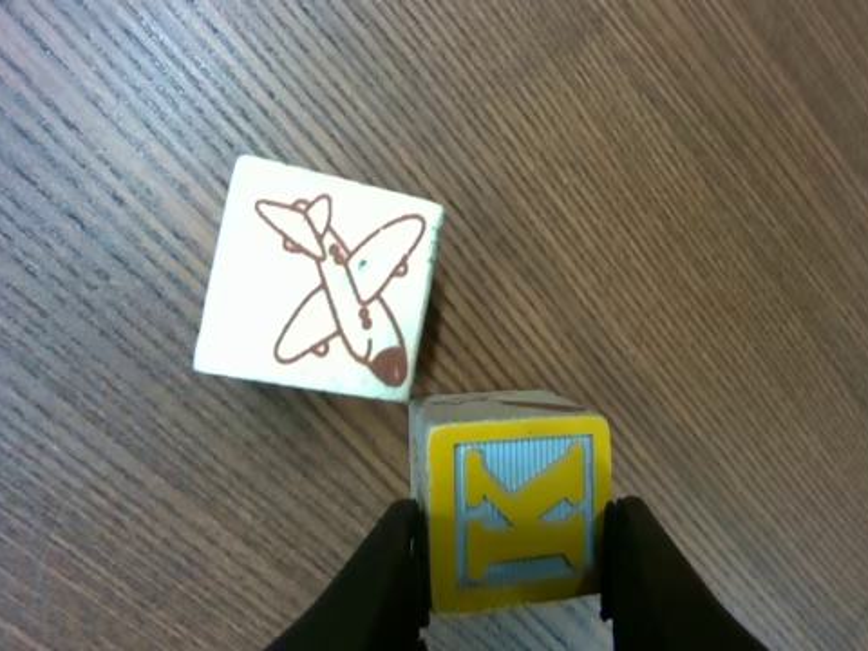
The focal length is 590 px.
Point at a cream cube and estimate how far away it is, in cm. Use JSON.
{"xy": [326, 245], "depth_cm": 8.2}
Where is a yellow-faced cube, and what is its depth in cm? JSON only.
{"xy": [510, 445], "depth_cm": 8.8}
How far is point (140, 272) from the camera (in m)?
0.10
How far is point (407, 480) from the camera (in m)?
0.12
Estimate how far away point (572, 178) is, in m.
0.13
